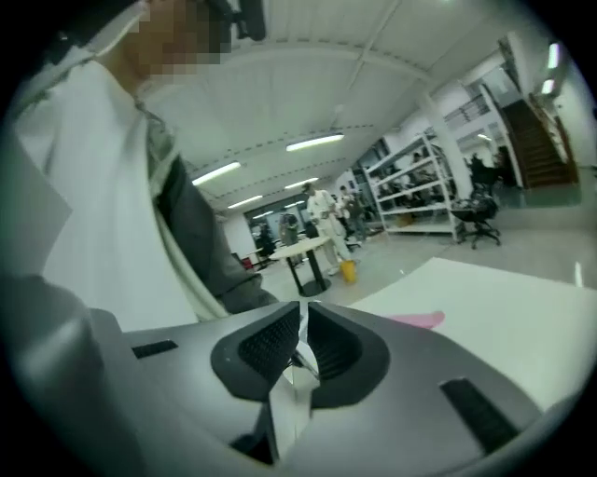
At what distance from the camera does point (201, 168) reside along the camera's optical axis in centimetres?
230.6

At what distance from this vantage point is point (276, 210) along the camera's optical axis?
4710mm

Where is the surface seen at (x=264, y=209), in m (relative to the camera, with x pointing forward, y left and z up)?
(4.691, 1.273, 0.848)

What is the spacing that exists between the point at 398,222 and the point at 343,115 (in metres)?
2.629

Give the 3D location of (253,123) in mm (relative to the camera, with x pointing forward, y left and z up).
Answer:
(1801, 753, 1719)

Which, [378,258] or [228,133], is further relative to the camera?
[378,258]

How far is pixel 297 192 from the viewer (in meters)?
4.718

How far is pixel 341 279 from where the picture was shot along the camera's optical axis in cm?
210.0

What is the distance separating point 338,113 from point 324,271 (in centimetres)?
295.7

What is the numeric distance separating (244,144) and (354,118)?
7.213 feet

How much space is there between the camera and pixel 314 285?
85.06 inches

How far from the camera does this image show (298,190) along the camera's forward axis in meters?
4.712

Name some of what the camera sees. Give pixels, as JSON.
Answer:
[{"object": "bottle", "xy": [415, 320]}]

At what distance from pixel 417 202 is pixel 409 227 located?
0.576 meters

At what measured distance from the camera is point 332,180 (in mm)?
4751

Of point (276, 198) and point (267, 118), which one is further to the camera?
point (276, 198)

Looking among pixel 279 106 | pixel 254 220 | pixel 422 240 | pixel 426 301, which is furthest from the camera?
pixel 254 220

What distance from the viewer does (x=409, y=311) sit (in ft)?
0.932
